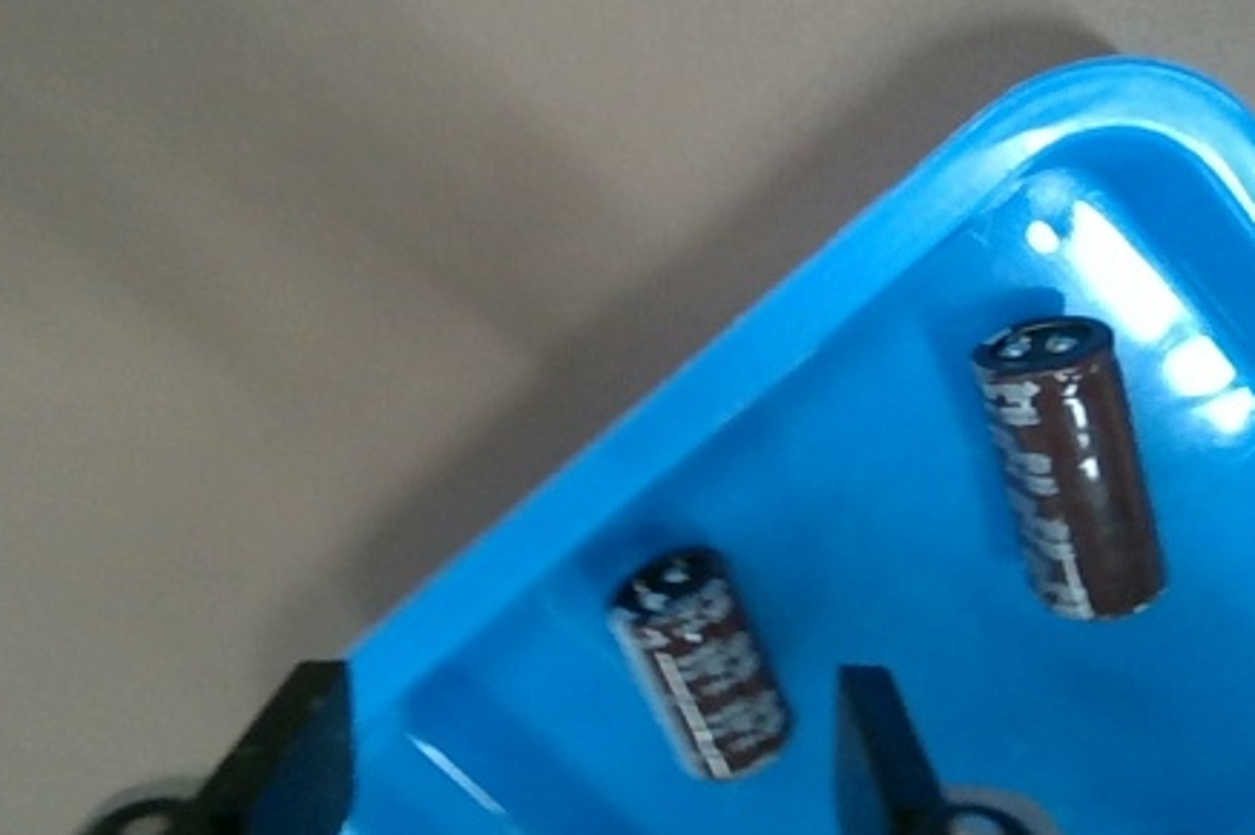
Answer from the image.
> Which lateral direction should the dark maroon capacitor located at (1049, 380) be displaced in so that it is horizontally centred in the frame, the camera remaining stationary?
left
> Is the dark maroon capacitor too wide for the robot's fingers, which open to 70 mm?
no
